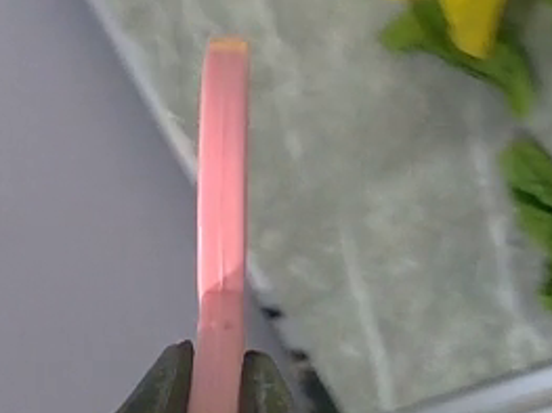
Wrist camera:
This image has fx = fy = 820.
1. How far is it from the spot at (x=7, y=323) over to the spot at (x=538, y=30)? [centimetres] Tell me briefly.
Roughly 27.3 cm in a straight line.
2. Say whether the spot at (x=7, y=323) sits closer to the lens than the spot at (x=538, y=30) does. Return a boolean.
False
3. closer to camera: the spot at (x=393, y=166) or the spot at (x=271, y=265)? Tell me briefly.
It looks like the spot at (x=393, y=166) is nearer.
4. Estimate depth: the spot at (x=40, y=399). [centimetres] Tell me briefly.
Roughly 38.7 cm.
5. What is the depth value of the spot at (x=443, y=89)? [centimetres] Tell me briefly.
About 36.9 cm from the camera.
